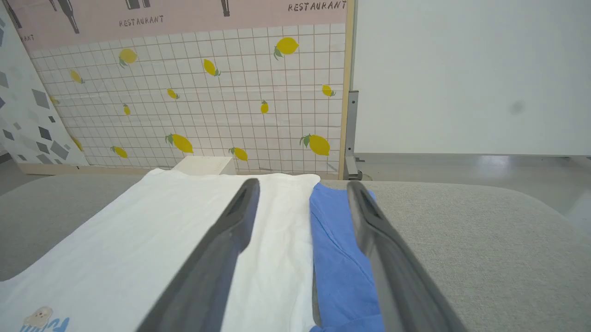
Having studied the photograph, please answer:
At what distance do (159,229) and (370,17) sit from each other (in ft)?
3.04

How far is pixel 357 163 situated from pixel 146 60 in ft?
3.31

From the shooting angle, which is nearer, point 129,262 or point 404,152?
point 129,262

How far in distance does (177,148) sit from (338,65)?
2.510ft

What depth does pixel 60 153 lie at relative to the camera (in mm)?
1128

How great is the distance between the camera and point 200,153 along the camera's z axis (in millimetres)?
1009

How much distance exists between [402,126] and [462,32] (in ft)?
1.30

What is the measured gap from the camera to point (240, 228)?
0.266ft

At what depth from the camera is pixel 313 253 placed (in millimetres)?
264

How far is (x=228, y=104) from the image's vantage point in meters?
0.87

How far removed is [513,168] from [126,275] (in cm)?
145.8

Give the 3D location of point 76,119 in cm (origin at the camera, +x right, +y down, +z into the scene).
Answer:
(-100.7, -21.2, 100.4)

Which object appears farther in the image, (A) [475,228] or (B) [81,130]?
(B) [81,130]

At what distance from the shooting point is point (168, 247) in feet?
0.93

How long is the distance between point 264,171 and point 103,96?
0.74 m

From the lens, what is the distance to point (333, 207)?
34.1cm

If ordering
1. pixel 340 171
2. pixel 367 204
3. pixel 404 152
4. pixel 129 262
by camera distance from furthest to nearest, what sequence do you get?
1. pixel 404 152
2. pixel 340 171
3. pixel 129 262
4. pixel 367 204

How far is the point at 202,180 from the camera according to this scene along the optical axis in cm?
44.2

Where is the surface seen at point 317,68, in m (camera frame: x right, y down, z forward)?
(0.074, -0.328, 0.763)

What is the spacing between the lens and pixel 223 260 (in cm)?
6.9

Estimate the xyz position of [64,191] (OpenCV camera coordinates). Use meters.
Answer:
(-0.459, 0.052, 0.432)

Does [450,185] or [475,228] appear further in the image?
[450,185]

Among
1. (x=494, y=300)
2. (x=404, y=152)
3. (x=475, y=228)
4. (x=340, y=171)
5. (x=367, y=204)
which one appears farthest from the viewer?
(x=404, y=152)
